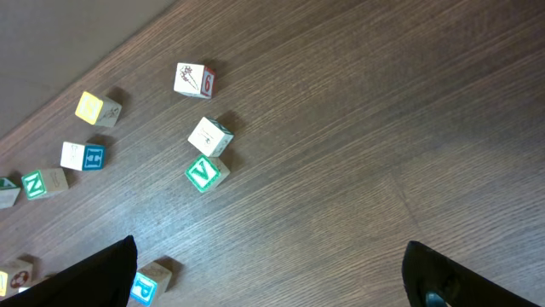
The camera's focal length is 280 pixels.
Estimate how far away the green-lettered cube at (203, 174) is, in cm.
28.8
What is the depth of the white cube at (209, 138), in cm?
28.0
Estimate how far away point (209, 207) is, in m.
0.31
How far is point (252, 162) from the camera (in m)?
0.30
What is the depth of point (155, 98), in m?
0.33
